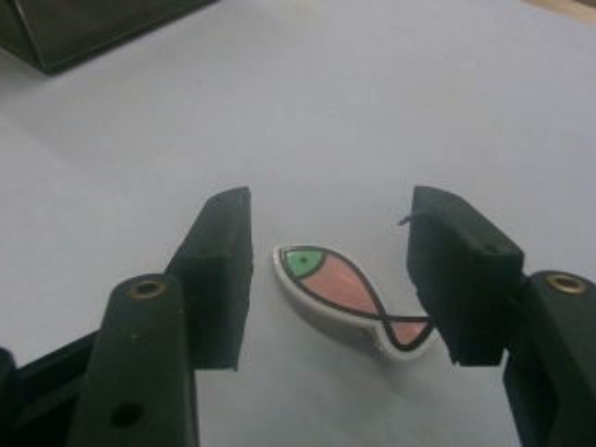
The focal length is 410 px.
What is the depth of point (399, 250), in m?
0.147
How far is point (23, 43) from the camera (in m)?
0.174
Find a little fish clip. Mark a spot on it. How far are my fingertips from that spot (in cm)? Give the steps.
Where the fingertips would meet: at (334, 246), depth ≈ 11.2 cm
Little fish clip: at (321, 276), depth ≈ 12.8 cm
Forward = object depth - fingertip depth = 12.8 - 11.2 = 1.6 cm
Right of the fingertips ≈ -0.3 cm
Down from the fingertips ≈ 1.0 cm
Total distance = √(forward² + right² + down²) = √(1.6² + (-0.3)² + 1.0²) = 1.9 cm
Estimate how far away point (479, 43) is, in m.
0.250
